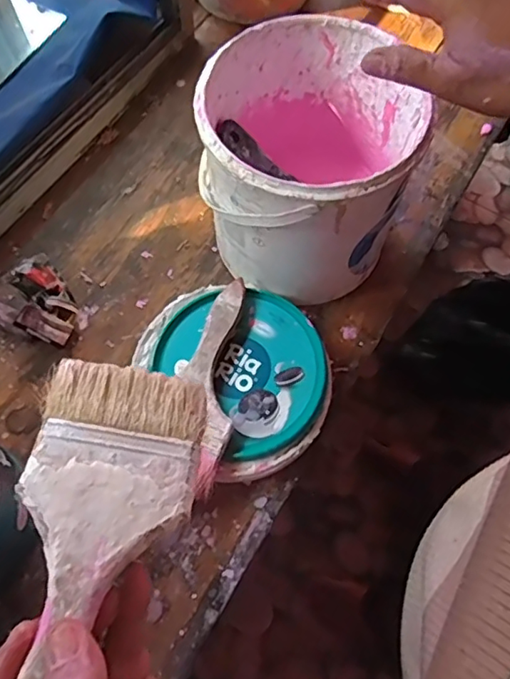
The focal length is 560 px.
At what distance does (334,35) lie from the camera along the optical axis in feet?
1.51

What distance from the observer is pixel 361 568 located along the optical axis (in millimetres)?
1080

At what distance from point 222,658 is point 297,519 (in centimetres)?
27.4

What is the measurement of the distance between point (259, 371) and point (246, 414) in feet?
0.14

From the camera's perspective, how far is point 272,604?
1065 mm

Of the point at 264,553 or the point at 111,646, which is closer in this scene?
the point at 111,646

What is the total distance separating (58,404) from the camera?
10.64 inches

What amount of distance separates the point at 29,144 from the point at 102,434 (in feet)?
1.35

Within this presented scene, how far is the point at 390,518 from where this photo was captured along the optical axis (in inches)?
45.41

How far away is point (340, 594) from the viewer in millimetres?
1068

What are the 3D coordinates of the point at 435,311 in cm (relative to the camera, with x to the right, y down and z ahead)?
(39.3, -6.1, 121.8)

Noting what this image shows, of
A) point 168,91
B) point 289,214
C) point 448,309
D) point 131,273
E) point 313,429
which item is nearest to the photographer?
point 289,214

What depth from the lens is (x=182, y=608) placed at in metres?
0.47

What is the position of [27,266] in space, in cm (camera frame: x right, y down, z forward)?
(-21.5, -7.0, 52.9)

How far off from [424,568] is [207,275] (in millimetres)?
338

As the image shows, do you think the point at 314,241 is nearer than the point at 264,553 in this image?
Yes

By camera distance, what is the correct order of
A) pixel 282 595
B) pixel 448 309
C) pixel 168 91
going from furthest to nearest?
pixel 448 309 > pixel 282 595 > pixel 168 91

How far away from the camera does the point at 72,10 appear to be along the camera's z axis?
61.8cm

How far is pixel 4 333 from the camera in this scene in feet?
1.80

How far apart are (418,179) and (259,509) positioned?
39.1cm

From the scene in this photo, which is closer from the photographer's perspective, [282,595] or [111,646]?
[111,646]

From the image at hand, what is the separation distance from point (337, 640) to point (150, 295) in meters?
0.81

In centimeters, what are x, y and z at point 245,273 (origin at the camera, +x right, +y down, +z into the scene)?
(-0.9, -6.4, 53.7)
